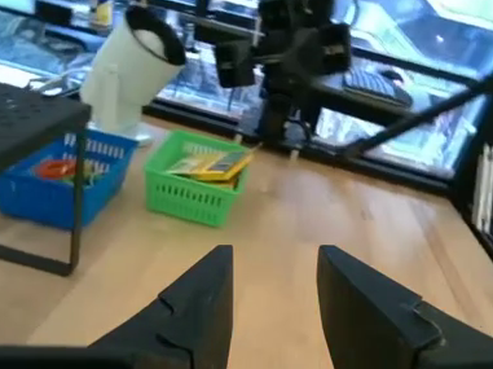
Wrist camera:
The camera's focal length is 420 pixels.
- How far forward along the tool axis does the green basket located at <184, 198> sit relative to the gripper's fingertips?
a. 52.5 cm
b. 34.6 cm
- b
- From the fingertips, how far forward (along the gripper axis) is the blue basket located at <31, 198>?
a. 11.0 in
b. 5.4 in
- a
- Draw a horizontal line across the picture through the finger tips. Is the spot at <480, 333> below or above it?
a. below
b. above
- a
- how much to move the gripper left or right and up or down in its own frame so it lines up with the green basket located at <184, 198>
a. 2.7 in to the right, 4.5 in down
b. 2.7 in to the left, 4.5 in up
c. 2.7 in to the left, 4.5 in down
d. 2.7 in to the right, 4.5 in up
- c
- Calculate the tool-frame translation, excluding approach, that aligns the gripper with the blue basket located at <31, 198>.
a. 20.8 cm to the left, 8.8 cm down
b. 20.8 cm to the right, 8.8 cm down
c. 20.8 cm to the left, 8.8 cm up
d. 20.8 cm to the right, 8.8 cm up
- a
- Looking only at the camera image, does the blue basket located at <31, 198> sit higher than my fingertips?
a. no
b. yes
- b
